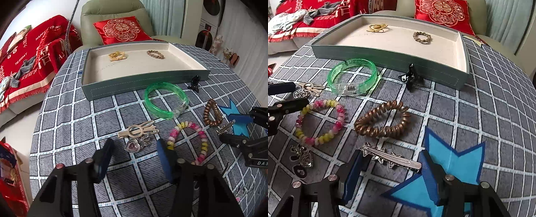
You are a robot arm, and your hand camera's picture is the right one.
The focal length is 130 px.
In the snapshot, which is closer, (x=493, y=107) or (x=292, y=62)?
(x=493, y=107)

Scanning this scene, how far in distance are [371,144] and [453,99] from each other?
0.124 metres

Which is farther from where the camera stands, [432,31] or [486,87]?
[432,31]

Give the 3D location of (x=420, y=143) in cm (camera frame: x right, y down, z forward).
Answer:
(2.0, 3.6, 13.2)

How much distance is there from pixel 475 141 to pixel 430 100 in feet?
0.265

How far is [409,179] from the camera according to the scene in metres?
0.109

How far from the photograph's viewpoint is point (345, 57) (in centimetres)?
19.6

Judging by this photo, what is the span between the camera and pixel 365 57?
0.186 m

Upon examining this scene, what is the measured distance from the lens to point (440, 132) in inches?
5.55

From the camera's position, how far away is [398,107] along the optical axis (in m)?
0.140

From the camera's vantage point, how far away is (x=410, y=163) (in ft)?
0.366

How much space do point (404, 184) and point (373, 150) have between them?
4.6cm

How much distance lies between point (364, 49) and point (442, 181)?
0.189m

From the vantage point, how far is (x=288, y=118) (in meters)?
0.131

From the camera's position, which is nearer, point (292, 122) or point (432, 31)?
point (292, 122)

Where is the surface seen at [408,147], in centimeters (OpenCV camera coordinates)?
(0.7, 4.0, 12.8)

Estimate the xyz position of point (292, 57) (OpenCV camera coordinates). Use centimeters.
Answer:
(-28.3, -15.0, 22.6)

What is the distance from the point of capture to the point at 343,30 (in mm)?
261

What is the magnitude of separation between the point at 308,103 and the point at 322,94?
0.089 ft

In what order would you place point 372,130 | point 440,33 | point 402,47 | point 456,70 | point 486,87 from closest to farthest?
1. point 372,130
2. point 456,70
3. point 486,87
4. point 402,47
5. point 440,33

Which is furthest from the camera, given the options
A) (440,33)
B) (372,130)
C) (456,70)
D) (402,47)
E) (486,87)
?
(440,33)

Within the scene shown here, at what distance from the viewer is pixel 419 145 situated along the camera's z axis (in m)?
0.130
